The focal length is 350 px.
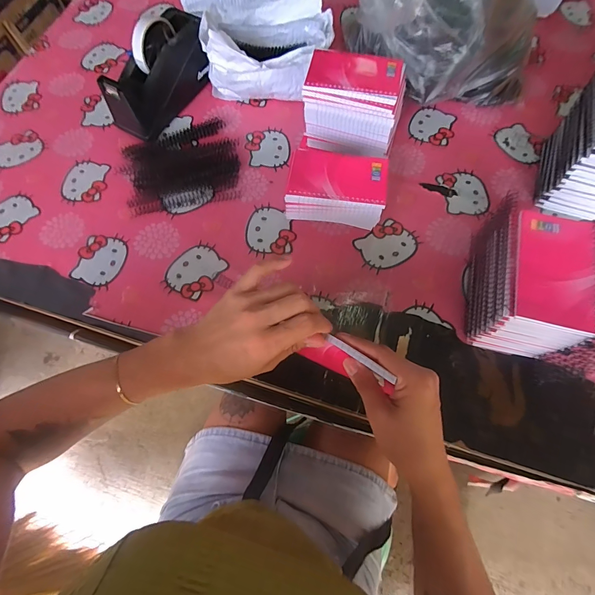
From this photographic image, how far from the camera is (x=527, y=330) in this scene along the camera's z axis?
1.223 feet

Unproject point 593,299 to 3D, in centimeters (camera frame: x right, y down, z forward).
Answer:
(29.6, 0.2, 34.8)

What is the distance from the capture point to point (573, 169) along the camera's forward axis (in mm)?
455

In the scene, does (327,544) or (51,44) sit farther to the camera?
(51,44)

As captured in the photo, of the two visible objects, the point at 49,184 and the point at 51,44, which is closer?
the point at 49,184

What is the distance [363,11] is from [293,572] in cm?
73.9

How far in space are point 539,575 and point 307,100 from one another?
59.25 inches

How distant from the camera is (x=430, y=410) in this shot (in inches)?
11.51

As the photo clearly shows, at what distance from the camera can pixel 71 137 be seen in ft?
2.005

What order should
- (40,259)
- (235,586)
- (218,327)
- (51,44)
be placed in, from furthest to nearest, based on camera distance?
(51,44), (40,259), (218,327), (235,586)

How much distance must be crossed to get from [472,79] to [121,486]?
1.501m

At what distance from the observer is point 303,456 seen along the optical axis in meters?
0.552

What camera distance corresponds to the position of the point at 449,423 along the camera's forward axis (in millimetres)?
415

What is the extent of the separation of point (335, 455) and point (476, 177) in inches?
19.66

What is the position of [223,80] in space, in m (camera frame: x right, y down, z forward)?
(-0.122, -0.355, 0.570)

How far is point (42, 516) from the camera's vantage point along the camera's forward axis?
45.22 inches

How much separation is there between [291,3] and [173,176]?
34.5cm

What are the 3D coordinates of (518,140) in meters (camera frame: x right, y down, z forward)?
(0.366, -0.260, 0.577)

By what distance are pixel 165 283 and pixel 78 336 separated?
154mm

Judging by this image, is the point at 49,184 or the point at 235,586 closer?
the point at 235,586

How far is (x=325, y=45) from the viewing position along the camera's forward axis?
0.537m

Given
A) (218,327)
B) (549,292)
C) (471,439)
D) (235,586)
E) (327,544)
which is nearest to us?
(235,586)

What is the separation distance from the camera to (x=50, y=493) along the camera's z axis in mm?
1188
